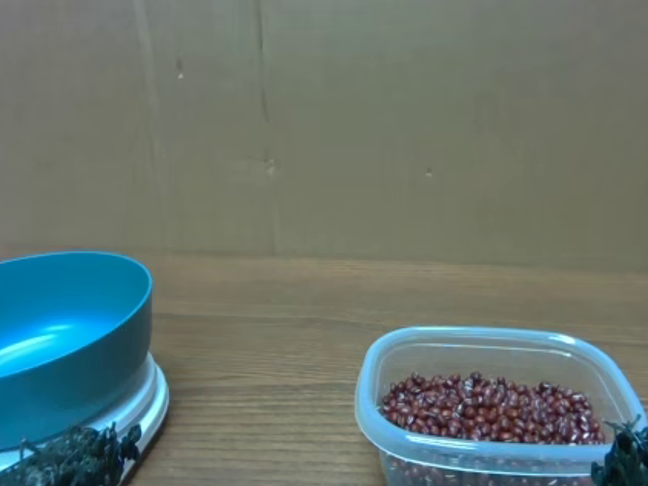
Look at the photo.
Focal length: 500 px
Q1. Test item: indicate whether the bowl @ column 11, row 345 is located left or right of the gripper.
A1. left

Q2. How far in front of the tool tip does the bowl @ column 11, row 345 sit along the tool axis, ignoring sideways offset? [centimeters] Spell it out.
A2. twenty-four centimetres

